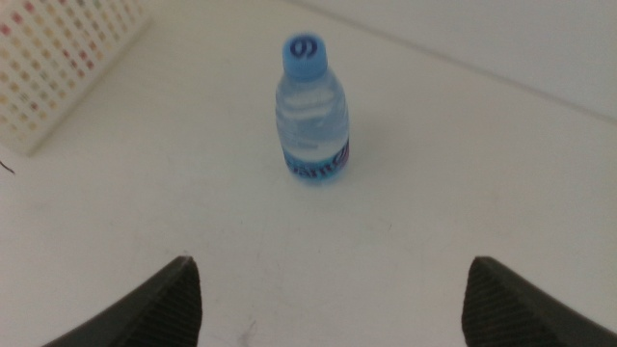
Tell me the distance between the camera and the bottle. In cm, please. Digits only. 32.0
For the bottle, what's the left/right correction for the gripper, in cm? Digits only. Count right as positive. -0.5
